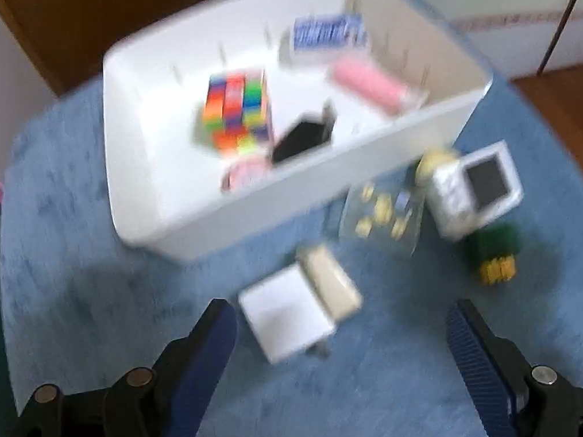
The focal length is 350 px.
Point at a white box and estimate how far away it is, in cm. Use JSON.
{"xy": [285, 317], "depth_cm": 23.9}
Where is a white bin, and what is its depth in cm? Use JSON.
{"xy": [280, 197], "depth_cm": 25.7}
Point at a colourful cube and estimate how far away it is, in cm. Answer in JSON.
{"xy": [239, 108], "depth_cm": 28.9}
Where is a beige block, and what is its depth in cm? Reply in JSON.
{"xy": [334, 280], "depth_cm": 24.3}
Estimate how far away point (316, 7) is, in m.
0.377
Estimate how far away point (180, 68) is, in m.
0.359
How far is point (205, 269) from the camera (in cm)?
28.3
